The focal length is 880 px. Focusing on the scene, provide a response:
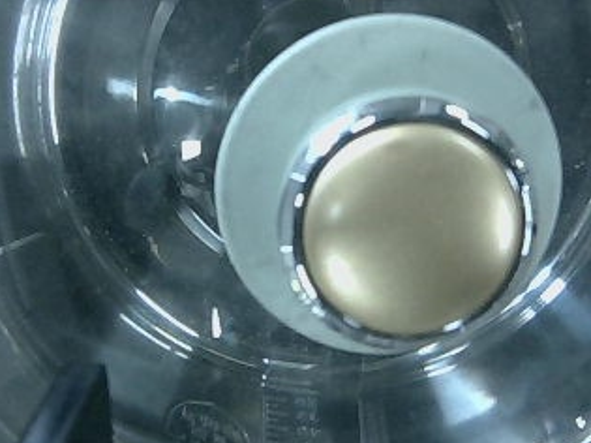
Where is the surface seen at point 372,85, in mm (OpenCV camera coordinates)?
(14, -24, 157)

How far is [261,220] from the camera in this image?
0.166 metres

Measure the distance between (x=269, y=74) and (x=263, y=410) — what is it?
0.147m

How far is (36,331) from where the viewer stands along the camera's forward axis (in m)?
0.246

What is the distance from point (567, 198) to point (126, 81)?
5.99 inches

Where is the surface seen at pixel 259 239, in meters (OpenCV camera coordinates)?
(-0.007, 0.003, 0.168)

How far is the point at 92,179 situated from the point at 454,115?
175 mm

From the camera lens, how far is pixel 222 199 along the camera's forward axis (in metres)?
0.172

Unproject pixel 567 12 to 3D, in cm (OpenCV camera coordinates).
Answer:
(8.9, -6.8, 28.2)

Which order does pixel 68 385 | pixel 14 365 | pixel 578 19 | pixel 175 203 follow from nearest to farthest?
pixel 68 385 → pixel 14 365 → pixel 578 19 → pixel 175 203

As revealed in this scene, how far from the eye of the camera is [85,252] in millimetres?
288

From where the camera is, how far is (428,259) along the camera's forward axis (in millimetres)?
148

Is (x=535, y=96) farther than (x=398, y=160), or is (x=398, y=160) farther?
(x=535, y=96)

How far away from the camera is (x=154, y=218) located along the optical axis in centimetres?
30.7

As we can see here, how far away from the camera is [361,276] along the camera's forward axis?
0.490ft

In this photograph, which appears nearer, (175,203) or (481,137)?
(481,137)

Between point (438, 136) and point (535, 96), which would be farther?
point (535, 96)

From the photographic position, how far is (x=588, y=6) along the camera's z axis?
0.276m

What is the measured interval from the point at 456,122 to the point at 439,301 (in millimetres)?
31

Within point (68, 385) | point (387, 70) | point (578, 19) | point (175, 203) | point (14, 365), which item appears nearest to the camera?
point (68, 385)

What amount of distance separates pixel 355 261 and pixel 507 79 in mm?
47

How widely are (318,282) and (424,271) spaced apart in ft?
0.060

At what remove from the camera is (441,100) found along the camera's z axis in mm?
149
